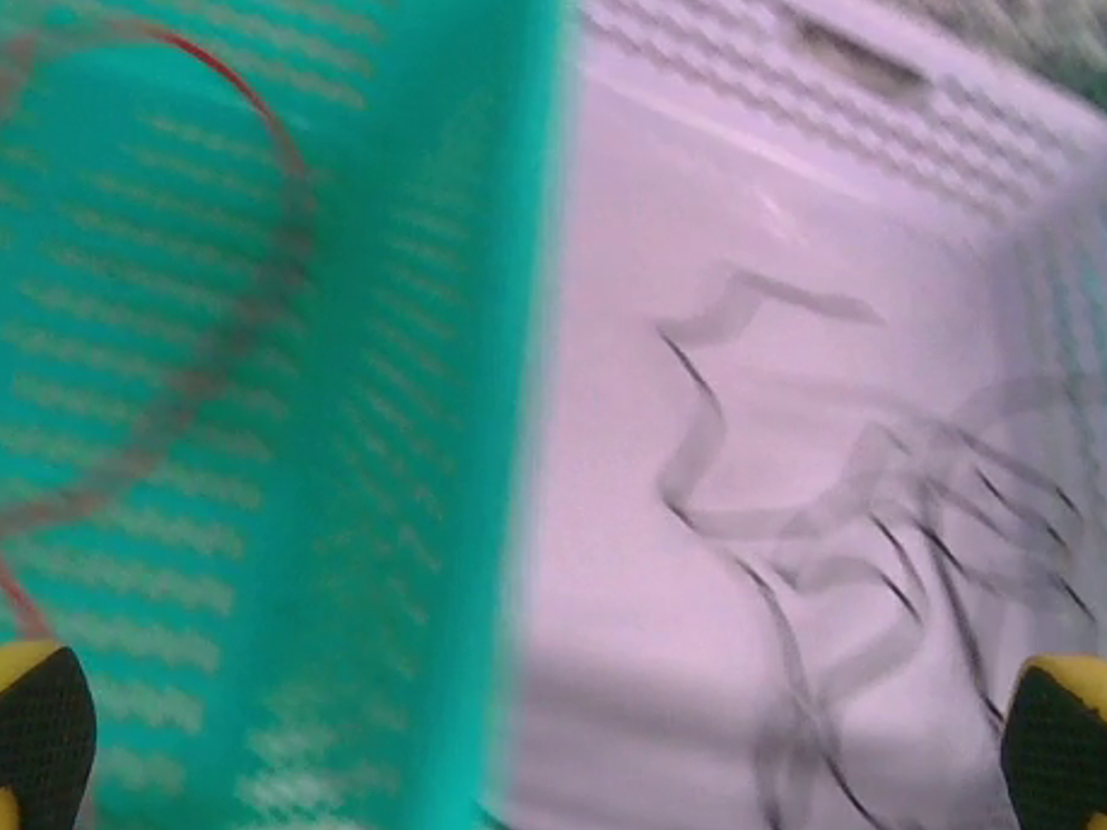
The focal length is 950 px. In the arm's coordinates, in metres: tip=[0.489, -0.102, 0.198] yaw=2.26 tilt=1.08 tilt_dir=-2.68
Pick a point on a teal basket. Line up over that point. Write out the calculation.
Teal basket: pixel (273, 609)
Going straight down, the gripper lands at: (321, 822)
Gap right in the image ≈ -0.007 m
Gap up in the image ≈ 0.058 m
Image right, in the arm's axes = (cos(yaw), sin(yaw)) = (cos(2.26), sin(2.26)) = (-0.636, 0.772)
Image up, in the arm's axes = (-sin(yaw), cos(yaw)) = (-0.772, -0.636)
Move = gap right × image right + gap up × image up = -0.007 × (-0.636, 0.772) + 0.058 × (-0.772, -0.636) = (-0.040, -0.042) m
Target = tip + move = (0.489, -0.102) + (-0.040, -0.042) = (0.449, -0.144) m
Length of the move = √((-0.040)² + (-0.042)²) = 0.058 m
Already lined up (within 0.02 m)? 0.058 ≥ 0.02, so no
